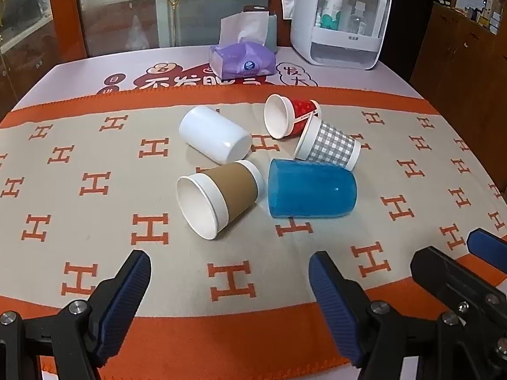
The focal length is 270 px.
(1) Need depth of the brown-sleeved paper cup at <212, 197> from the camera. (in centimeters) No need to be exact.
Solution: 27 cm
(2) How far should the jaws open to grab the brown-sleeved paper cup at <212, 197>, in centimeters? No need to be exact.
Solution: 6 cm
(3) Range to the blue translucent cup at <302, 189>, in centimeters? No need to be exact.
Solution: 29 cm
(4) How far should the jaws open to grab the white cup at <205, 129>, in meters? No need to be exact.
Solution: 0.06 m
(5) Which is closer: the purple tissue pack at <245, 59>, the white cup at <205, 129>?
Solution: the white cup
